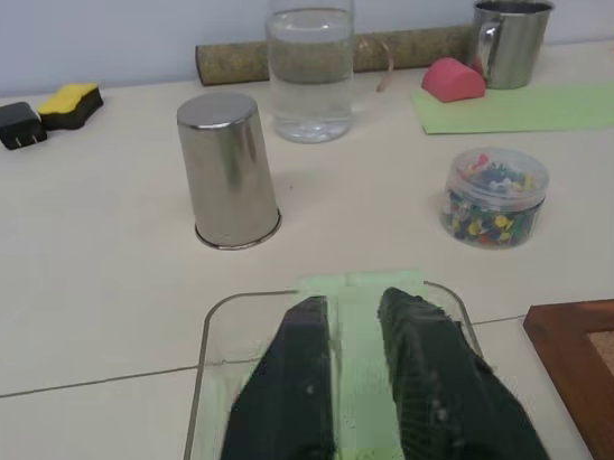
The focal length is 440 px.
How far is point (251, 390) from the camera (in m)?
0.068
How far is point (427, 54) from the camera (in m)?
0.527
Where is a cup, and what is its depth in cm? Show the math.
Location: (226, 167)
Edges: (186, 177), (268, 163)
Span in pixels = √((268 - 186)² + (177 - 163)²) = 83 px
Actual span ≈ 5.3 cm
Distance from the camera = focal length × actual span / span in pixels = 440 × 5.3 / 83 = 28.1 cm
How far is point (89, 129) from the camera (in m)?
0.450
